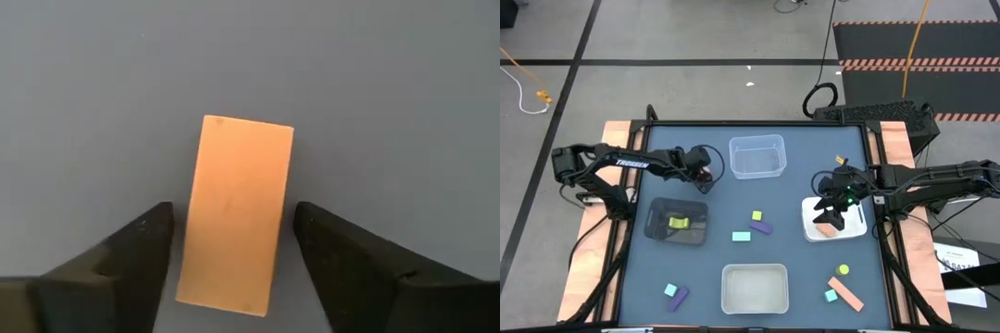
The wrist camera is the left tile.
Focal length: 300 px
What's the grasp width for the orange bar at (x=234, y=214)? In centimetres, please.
Maybe 2.7 centimetres.
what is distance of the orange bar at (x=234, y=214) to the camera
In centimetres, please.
9.0 centimetres, roughly.
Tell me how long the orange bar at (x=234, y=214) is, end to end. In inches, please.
I'd say 2.2 inches.
